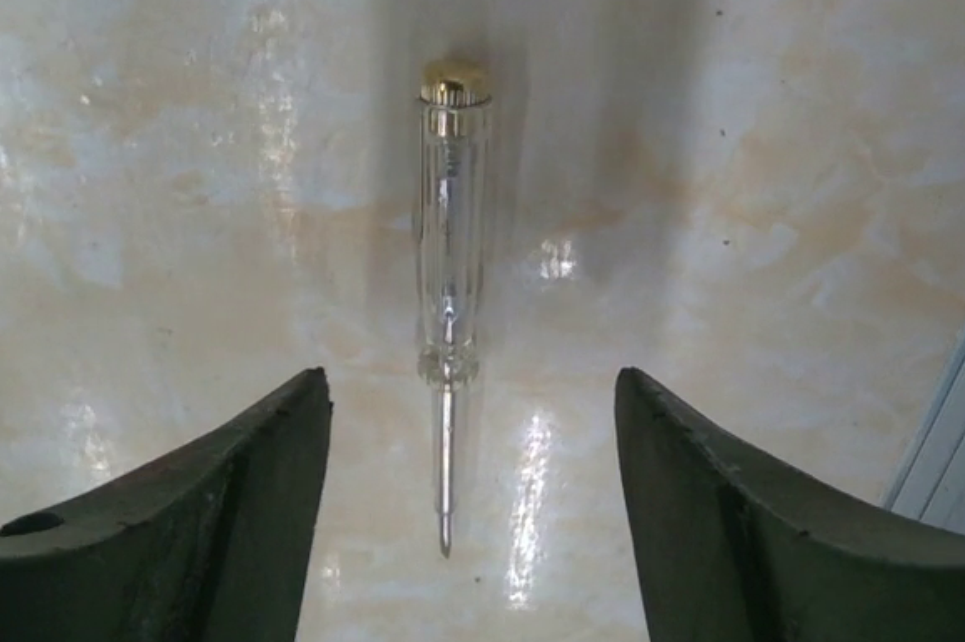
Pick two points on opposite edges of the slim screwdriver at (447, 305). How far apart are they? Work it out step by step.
True size ≈ 1.4 cm
Endpoints: (418, 304), (478, 307)
Size in pixels = √((478 - 418)² + (307 - 304)²) = 60 px
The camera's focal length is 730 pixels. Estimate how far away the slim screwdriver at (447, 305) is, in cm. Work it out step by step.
Depth = focal length × true size / size in pixels = 730 × 1.4 / 60 = 17.0 cm
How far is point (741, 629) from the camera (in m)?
0.078
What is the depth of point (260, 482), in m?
0.101
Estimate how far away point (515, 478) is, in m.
0.205
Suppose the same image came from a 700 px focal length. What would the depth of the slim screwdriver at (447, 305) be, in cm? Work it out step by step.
Depth = focal length × true size / size in pixels = 700 × 1.4 / 60 = 16.3 cm
